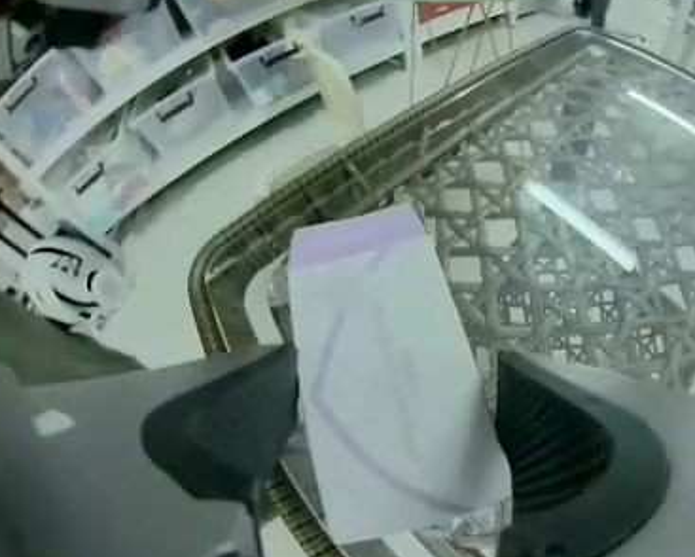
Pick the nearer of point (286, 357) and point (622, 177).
point (286, 357)
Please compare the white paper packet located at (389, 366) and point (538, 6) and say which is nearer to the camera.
the white paper packet located at (389, 366)
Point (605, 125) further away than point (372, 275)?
yes
